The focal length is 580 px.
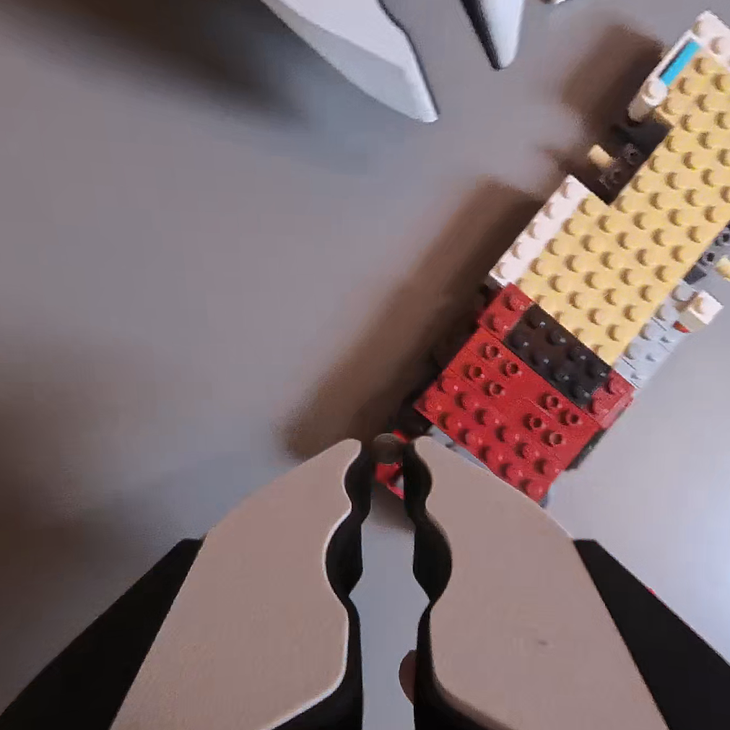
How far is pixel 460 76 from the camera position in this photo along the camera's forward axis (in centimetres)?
22.2

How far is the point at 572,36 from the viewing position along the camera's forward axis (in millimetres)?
224

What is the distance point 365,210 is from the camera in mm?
215

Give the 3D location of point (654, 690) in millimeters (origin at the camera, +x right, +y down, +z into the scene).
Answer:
(35, 39, 62)

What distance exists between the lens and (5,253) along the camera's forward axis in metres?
0.21

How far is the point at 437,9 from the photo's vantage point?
226 mm

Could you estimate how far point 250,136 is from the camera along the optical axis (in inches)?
8.63

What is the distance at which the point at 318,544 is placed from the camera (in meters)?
0.09

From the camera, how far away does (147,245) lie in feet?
0.70

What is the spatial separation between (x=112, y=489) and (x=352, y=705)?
0.523 ft

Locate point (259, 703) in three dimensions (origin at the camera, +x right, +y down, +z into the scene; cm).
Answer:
(-1.3, 4.0, 6.3)

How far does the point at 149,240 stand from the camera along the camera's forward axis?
0.21 m

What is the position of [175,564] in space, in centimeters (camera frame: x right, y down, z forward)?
(-2.9, 3.2, 8.7)
